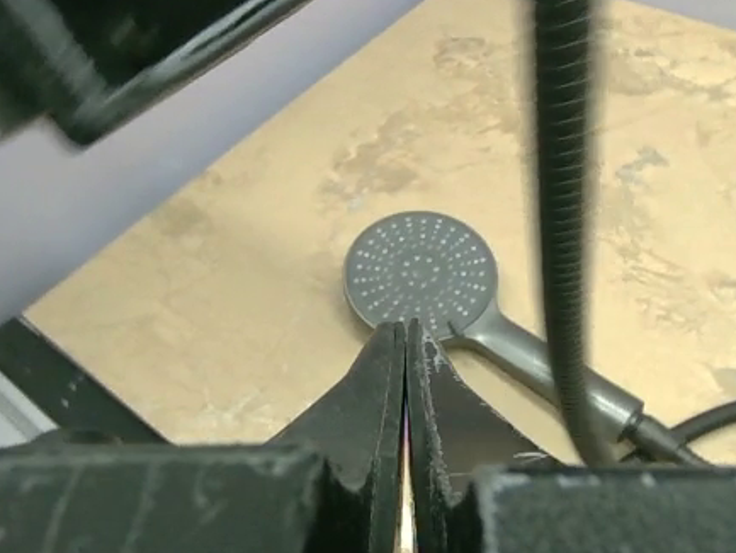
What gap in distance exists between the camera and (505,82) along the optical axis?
2.284ft

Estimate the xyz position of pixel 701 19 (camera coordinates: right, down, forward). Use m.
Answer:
(0.382, -0.295, 0.731)

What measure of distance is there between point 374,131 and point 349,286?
0.719ft

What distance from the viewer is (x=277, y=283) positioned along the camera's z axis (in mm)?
562

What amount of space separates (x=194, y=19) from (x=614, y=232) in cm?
51.8

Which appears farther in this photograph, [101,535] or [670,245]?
[670,245]

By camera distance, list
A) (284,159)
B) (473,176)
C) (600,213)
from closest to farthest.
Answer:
1. (600,213)
2. (473,176)
3. (284,159)

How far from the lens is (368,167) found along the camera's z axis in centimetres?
63.7

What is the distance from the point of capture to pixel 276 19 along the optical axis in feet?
0.30

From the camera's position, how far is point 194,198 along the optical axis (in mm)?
637

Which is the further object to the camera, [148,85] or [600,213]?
[600,213]

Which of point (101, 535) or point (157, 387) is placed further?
point (157, 387)

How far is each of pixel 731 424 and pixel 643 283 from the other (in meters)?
0.13

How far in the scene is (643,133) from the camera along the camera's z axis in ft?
2.05

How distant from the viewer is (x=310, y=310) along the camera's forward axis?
1.772 feet

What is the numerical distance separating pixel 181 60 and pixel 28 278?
586 mm

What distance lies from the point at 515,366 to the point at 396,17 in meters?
0.55

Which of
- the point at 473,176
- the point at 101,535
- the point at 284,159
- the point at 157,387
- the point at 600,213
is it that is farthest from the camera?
the point at 284,159

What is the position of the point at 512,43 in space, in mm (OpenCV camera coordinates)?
(164, -264, 740)

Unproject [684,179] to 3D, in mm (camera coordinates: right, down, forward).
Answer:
(285, -87, 581)

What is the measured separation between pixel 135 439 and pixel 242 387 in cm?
8.2

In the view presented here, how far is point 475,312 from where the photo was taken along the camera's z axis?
489mm

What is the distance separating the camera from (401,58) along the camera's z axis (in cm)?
74.3
